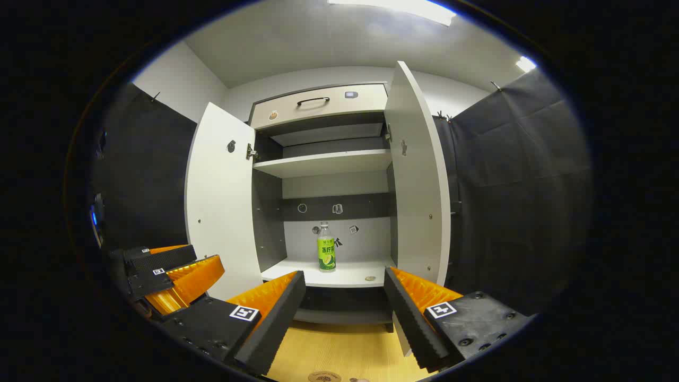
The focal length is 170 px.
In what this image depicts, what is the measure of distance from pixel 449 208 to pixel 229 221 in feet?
1.659

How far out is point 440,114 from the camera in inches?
43.31

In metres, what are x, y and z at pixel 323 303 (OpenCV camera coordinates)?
(-0.081, 0.594, 0.663)

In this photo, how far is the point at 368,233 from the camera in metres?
0.713

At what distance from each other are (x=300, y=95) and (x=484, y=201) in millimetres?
1175

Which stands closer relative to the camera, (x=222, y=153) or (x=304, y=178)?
(x=222, y=153)

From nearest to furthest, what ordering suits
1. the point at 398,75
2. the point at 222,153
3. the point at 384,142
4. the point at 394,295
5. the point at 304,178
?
the point at 394,295 < the point at 398,75 < the point at 222,153 < the point at 384,142 < the point at 304,178

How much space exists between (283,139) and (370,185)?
45.0 centimetres

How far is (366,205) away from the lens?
0.720m

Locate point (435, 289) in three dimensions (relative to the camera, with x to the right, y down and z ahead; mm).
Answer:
(64, 73, 85)

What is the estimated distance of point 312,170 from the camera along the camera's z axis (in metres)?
0.650

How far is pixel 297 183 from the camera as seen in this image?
76.3cm

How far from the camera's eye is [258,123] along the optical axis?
52.0cm

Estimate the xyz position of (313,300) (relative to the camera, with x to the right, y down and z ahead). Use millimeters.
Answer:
(-137, 596, 695)

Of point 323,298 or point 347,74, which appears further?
point 347,74

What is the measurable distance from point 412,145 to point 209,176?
0.469 m

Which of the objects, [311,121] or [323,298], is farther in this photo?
[323,298]

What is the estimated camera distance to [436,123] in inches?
42.25

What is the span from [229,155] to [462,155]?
4.341 ft

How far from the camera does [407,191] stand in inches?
13.69

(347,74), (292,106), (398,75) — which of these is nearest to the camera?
(398,75)

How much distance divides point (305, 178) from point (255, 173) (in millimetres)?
255

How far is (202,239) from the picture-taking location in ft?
0.952
